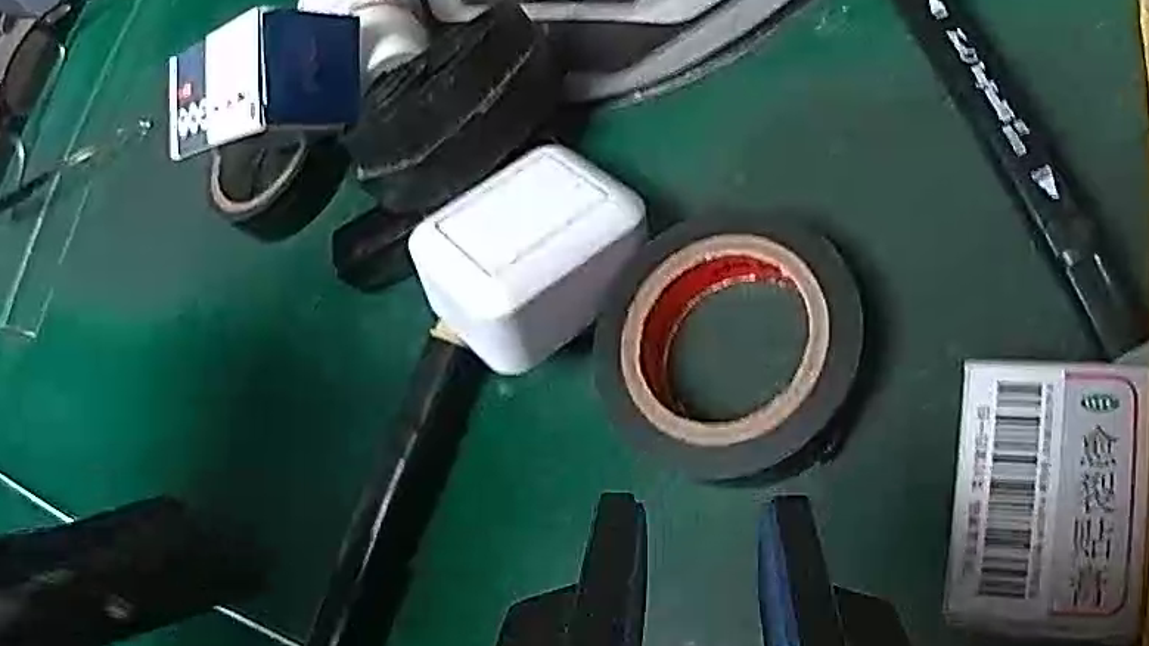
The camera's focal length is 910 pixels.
1. For a 30 millimeters opening, is the white box located at <521, 258> narrow enough?
no
2. So how far away from us is the white box located at <521, 258> in this picture? Answer in a sentence.
Relative to the camera, the white box located at <521, 258> sits at a depth of 202 millimeters.
